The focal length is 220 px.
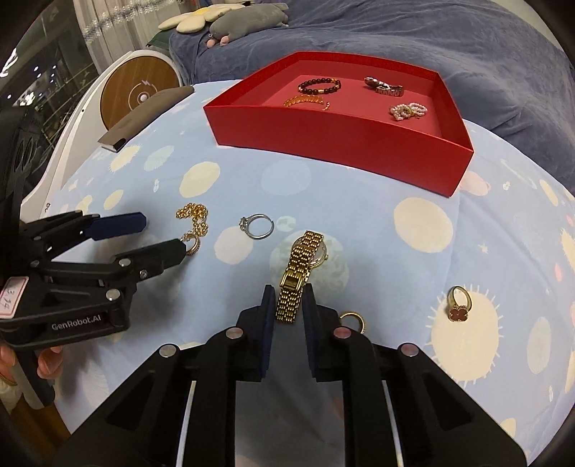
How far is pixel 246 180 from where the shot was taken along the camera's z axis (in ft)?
0.612

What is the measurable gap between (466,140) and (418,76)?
0.713ft

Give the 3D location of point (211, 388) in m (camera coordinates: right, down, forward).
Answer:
(-0.022, 0.045, 0.050)

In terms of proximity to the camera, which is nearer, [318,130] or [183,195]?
[318,130]

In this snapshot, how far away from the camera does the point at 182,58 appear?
77.5 centimetres

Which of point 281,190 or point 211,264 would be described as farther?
point 281,190

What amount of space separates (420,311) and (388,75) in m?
0.341

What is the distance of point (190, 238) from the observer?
0.161 m

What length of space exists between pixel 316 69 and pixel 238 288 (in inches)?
14.48

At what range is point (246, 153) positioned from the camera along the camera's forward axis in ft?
0.683

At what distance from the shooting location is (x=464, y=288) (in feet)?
0.360

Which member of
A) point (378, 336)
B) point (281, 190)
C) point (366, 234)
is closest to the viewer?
point (378, 336)

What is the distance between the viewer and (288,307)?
0.390 ft

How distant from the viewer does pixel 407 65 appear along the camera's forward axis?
22.7 centimetres

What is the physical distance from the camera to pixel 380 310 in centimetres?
11.5

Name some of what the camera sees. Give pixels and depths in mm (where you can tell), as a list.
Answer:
- planet-print cloth (323, 187): 170 mm
- gold link-band watch (300, 268)
- red cardboard tray (337, 140): 160 mm

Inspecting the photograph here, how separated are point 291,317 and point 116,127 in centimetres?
51.8

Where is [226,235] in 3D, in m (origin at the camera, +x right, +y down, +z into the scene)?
(-0.045, 0.001, 0.158)
